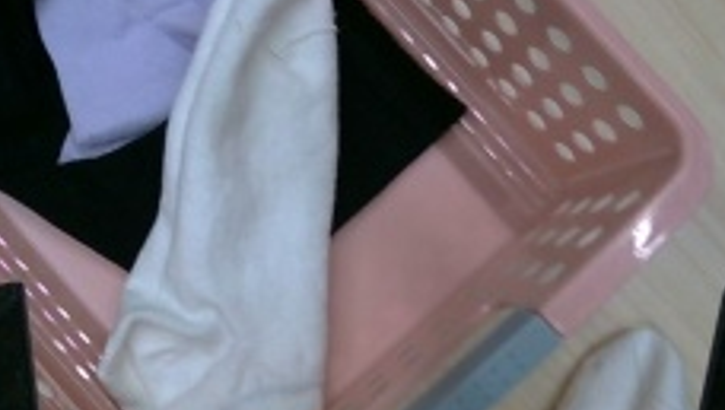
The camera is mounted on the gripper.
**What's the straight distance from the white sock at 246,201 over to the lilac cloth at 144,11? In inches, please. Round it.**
Taking depth into account, the white sock at 246,201 and the lilac cloth at 144,11 are 3 inches apart.

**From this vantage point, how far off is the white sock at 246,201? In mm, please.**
The white sock at 246,201 is at a depth of 233 millimeters.

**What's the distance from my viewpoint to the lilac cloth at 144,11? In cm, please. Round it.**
Seen from the camera, the lilac cloth at 144,11 lies at a depth of 25 centimeters.

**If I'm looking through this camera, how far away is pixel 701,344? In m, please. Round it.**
Pixel 701,344 has a depth from the camera of 0.27 meters.

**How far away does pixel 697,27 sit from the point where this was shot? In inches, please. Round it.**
Looking through the camera, pixel 697,27 is about 11 inches away.

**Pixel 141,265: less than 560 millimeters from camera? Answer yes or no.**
yes

